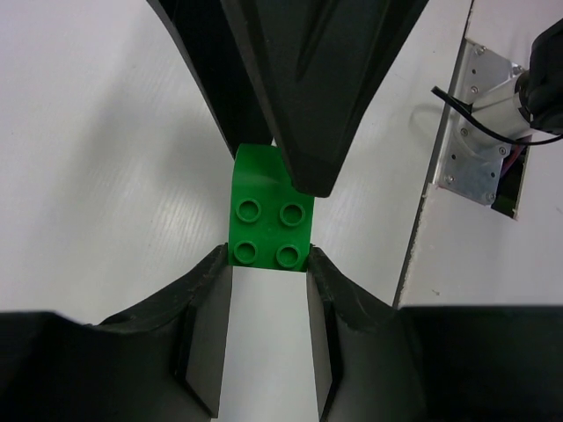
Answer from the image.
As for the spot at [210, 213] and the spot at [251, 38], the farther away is the spot at [210, 213].
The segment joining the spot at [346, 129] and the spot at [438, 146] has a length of 0.366 m.
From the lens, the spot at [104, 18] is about 0.338 m away.
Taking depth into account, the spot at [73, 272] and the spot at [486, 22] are 0.572 m apart.
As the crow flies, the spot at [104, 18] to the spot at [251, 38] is 0.340 m.
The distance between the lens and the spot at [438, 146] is 0.421 m.
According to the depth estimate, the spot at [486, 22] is 0.455 m from the camera.
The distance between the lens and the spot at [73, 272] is 0.309 m.
